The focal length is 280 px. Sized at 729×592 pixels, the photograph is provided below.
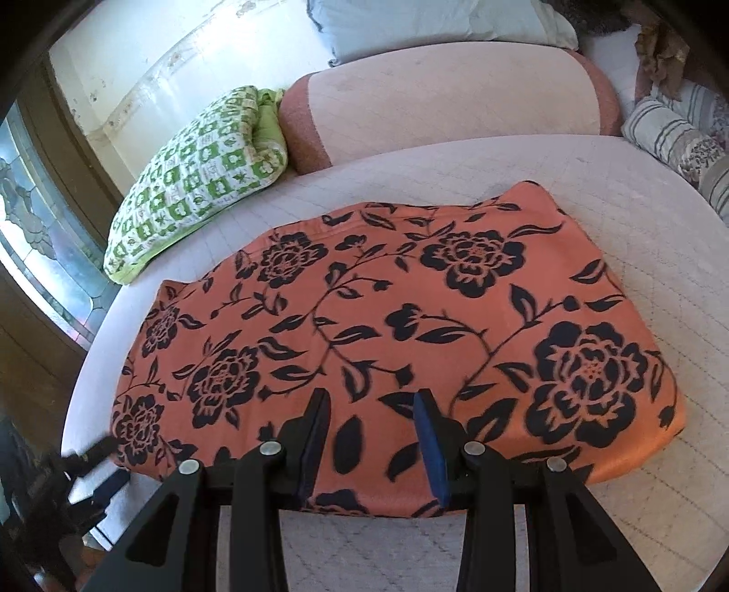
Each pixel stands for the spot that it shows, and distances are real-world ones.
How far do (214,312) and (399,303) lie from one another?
182 millimetres

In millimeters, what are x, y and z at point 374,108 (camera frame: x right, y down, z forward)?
(10, -402, 419)

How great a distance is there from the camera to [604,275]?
12.8 centimetres

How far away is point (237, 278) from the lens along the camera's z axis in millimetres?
269

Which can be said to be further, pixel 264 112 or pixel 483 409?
pixel 264 112

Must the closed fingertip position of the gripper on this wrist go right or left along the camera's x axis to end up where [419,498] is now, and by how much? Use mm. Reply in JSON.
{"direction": "right", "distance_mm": 21}

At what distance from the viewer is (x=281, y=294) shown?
0.749 ft

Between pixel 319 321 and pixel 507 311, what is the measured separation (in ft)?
0.418

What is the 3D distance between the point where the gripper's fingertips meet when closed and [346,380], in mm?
35

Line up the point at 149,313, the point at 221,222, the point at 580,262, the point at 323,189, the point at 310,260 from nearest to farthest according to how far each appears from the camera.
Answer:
the point at 580,262
the point at 310,260
the point at 149,313
the point at 323,189
the point at 221,222

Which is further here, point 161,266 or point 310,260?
point 161,266

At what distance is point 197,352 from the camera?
0.219 m

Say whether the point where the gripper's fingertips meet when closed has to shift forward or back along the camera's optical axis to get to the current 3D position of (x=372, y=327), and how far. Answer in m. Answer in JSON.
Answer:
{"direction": "forward", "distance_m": 0.051}

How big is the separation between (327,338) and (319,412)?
0.095 metres

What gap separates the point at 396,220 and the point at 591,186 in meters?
0.268

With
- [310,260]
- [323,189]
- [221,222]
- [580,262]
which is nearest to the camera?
[580,262]

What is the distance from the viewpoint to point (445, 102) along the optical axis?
392 millimetres

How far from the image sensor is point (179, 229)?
17.45 inches

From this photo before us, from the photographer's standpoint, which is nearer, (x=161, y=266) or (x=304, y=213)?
(x=304, y=213)

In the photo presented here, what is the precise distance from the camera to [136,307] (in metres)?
0.398

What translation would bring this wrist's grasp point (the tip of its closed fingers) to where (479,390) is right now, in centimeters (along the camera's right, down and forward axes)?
(5.5, 0.0, 0.3)

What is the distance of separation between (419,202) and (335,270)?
14.8 cm

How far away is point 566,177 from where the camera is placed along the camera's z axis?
0.858ft

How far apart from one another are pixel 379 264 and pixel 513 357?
0.404 feet

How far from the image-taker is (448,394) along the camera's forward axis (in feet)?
0.445

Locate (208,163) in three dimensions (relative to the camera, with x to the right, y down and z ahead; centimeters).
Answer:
(-29.3, -28.5, 39.0)

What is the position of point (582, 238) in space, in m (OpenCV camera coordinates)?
(0.153, -0.058, 0.150)
